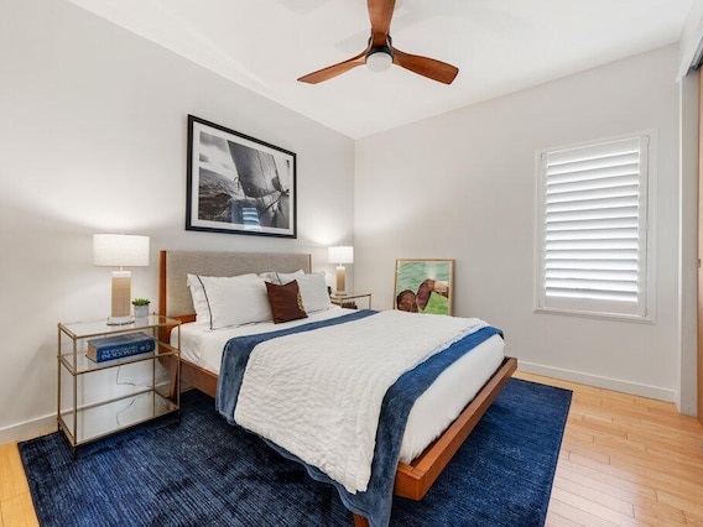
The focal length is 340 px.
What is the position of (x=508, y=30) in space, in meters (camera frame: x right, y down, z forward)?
(1.18, -1.77, 2.64)

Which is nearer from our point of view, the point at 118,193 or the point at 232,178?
the point at 118,193

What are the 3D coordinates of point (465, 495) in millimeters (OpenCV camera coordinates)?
(555, 1135, 1691)

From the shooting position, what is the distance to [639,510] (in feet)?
5.41

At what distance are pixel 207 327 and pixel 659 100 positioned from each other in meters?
4.04

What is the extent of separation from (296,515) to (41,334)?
6.41 ft

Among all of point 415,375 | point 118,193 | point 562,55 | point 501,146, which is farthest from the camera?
point 501,146

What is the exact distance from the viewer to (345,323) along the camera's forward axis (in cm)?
259

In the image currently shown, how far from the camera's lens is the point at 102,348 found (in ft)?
6.36

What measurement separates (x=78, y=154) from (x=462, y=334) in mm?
2894

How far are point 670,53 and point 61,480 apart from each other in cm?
506

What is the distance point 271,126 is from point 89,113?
1.70 meters

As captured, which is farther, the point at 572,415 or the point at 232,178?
the point at 232,178

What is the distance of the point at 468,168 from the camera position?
12.6 ft

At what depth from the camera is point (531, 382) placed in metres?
3.23

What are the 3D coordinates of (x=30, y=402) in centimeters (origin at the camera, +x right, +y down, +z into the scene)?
(-204, 88, 205)

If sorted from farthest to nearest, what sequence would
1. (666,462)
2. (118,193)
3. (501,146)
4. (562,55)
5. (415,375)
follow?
(501,146), (562,55), (118,193), (666,462), (415,375)

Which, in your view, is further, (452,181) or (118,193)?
(452,181)

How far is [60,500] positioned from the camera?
152 cm

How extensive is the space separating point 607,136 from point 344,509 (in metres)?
3.56

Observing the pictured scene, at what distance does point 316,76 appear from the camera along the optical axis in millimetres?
2573

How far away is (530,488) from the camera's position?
69.8 inches

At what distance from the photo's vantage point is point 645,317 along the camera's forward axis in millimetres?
2964
